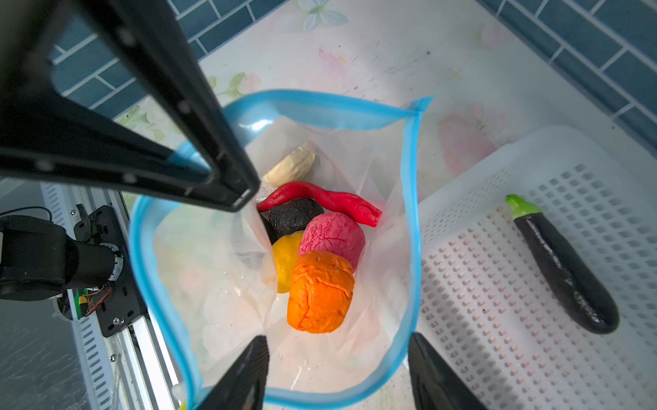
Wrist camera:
If the picture were mirrored horizontally, on which side of the orange ball would the black toy eggplant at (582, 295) show up, right or left? left
If a cord tied at the lens exactly reached the orange ball, would it be too short for the black toy eggplant? yes
If a laser pointer held at the black toy eggplant put its dot on the orange ball, in which direction across the image was it shining, left or right? left
Using a depth slice that isolates whichever of the black toy eggplant and the orange ball is nearer, would the slice contain the orange ball? yes
